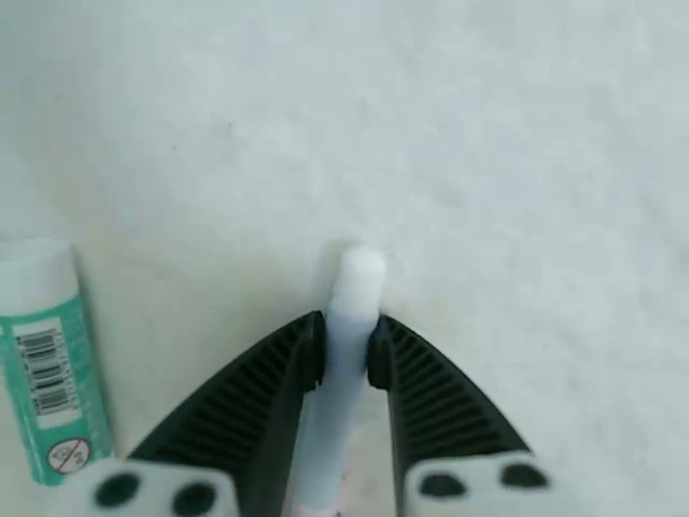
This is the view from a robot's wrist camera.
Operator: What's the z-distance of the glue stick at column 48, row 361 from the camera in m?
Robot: Depth: 0.119 meters.
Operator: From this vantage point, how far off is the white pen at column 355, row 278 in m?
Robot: I'd say 0.122 meters.
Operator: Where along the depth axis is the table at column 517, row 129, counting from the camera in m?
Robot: 0.108 meters from the camera.
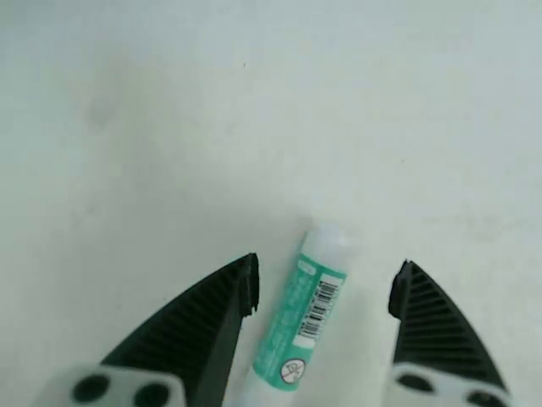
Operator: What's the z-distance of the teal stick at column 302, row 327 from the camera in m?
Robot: Depth: 0.145 meters.
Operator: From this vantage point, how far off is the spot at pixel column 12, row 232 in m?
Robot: I'd say 0.198 meters.
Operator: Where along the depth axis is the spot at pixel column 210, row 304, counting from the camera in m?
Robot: 0.107 meters from the camera.
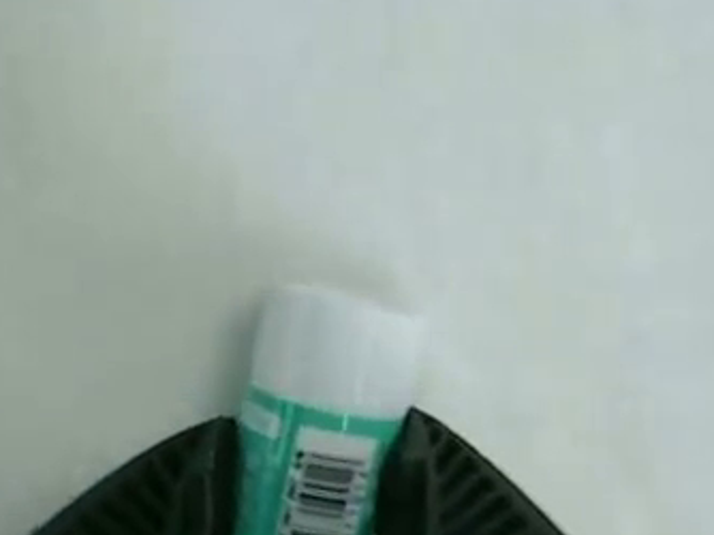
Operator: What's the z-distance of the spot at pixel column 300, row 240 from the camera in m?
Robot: Depth: 0.144 meters.
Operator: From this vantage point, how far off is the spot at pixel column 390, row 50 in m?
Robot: I'd say 0.141 meters.
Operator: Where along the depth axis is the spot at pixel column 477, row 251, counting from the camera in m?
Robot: 0.141 meters from the camera.
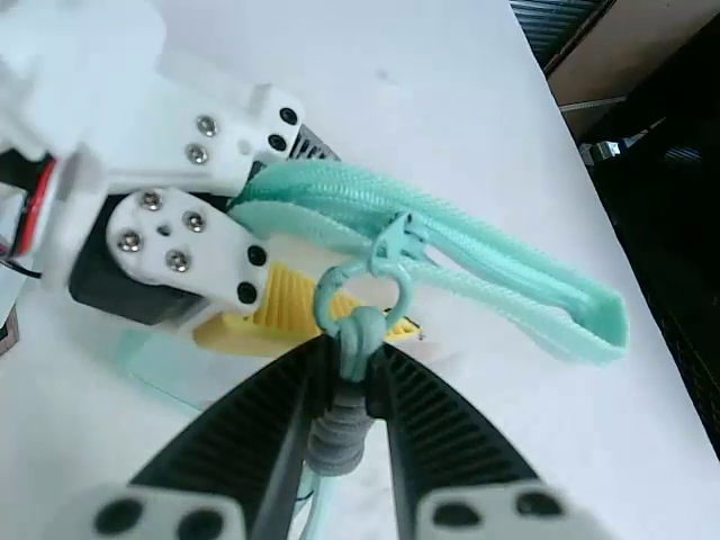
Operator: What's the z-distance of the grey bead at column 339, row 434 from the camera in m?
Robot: Depth: 0.144 meters.
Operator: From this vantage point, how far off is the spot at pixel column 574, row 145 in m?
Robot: I'd say 0.525 meters.
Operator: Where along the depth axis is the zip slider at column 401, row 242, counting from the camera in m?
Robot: 0.132 meters from the camera.
